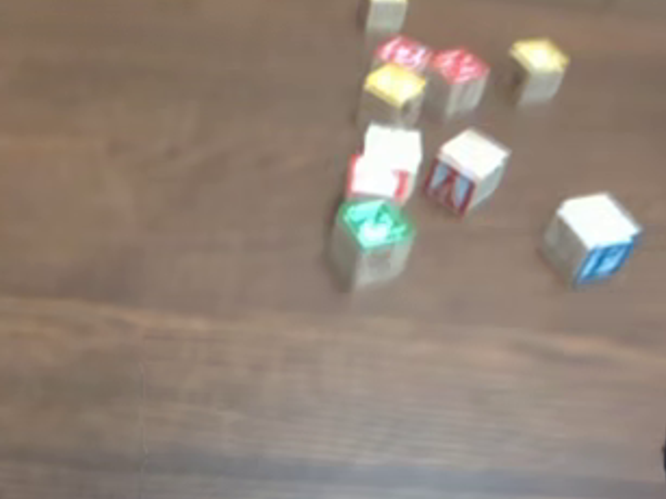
Q1. Copying the photo's arrangement of the whitish block located at (593,231) and the green-bordered block located at (369,241) onto a shelf, which side would the whitish block located at (593,231) occupy, right or left?
A1. Right

Q2. If the whitish block located at (593,231) is tapped gently on its left side as the camera sees it, so it shifts a bit, are the green-bordered block located at (369,241) and the whitish block located at (593,231) further apart or closer together afterwards?
A2. Further apart

